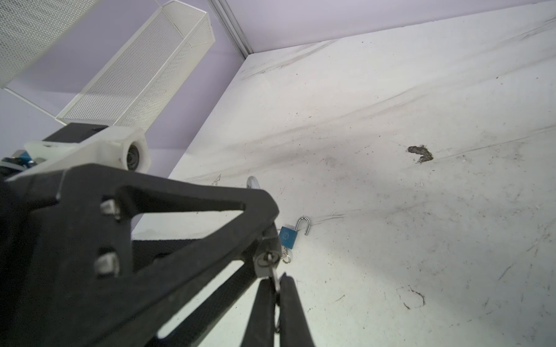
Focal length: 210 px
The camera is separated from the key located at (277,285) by 8.7 cm.
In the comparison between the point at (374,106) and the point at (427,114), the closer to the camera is the point at (427,114).
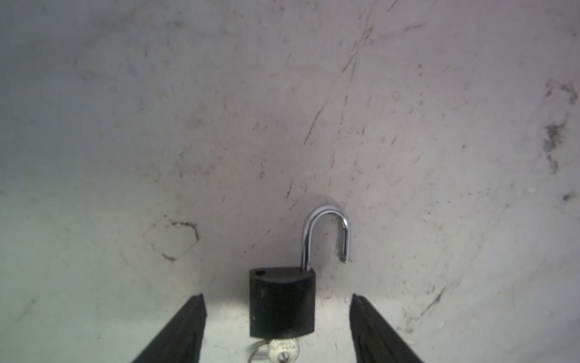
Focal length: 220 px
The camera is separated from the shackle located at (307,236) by 11.4 cm.
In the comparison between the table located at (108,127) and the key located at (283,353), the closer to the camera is the table.
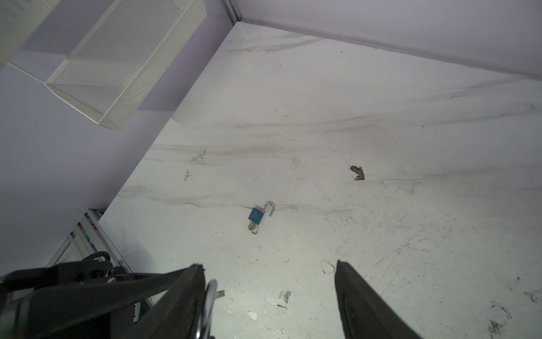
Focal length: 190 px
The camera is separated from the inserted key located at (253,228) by 38.7 cm.
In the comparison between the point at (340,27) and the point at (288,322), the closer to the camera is the point at (288,322).
